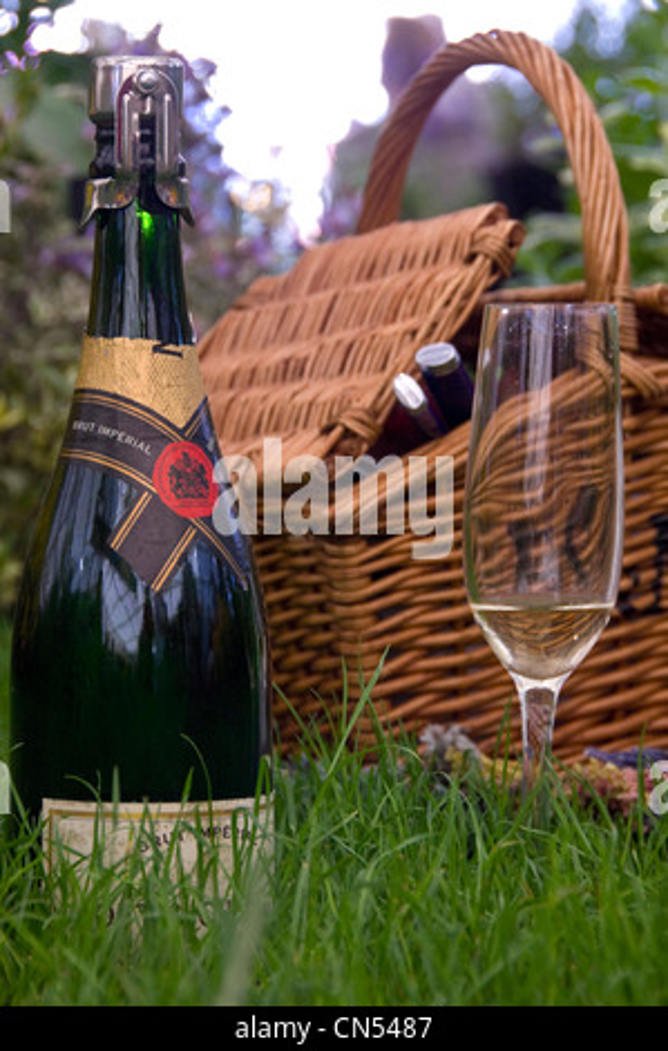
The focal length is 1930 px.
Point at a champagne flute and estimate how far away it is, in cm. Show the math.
Position in the image: (546, 497)
Endpoints: (528, 788), (550, 305)
Size in pixels = sqrt((550 - 528)^2 + (788 - 305)^2) = 484 px
Physical size ≈ 16.4 cm
Depth = focal length * physical size / size in pixels = 1930 * 16.4 / 484 = 65.4 cm
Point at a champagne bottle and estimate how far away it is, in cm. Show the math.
Position in the image: (139, 528)
Endpoints: (132, 817), (139, 59)
Size in pixels = sqrt((139 - 132)^2 + (817 - 59)^2) = 758 px
Physical size ≈ 27.3 cm
Depth = focal length * physical size / size in pixels = 1930 * 27.3 / 758 = 69.5 cm
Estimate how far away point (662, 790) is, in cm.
69.2
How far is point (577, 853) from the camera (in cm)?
63.1
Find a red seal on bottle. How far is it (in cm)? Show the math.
Position in the image: (186, 479)
Endpoints: (173, 443), (202, 517)
Size in pixels = sqrt((202 - 173)^2 + (517 - 443)^2) = 79 px
Physical size ≈ 2.9 cm
Depth = focal length * physical size / size in pixels = 1930 * 2.9 / 79 = 70.8 cm
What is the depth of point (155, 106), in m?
0.661
